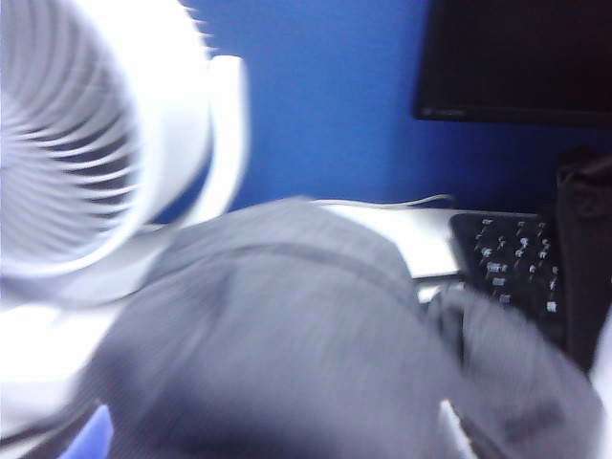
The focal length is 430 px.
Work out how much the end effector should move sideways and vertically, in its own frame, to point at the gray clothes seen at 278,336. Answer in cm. Shift 0.3 centimeters left and 2.3 centimeters down.
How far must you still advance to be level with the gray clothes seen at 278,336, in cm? About 4.6 centimeters, forward only.
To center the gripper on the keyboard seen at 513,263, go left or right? Looks like right.
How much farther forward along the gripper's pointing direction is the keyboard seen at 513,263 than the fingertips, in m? Around 0.234 meters to go.
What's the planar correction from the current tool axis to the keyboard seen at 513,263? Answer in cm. The gripper should go 16.8 centimeters right and 11.6 centimeters down.
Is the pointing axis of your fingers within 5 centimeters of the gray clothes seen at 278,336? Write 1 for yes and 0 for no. 1
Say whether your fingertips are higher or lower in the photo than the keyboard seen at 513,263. In the photo, the fingertips appear lower than the keyboard seen at 513,263.
